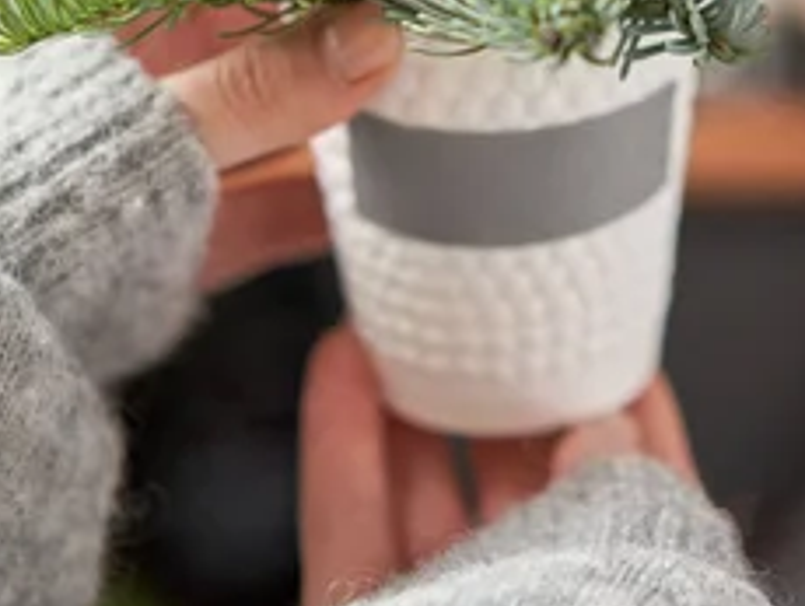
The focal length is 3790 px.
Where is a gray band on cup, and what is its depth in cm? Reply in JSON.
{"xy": [512, 176], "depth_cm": 83.5}
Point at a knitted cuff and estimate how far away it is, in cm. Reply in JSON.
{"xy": [50, 173], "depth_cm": 79.5}
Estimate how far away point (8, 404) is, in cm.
80.1
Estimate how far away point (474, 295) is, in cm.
85.2
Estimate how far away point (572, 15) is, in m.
0.708
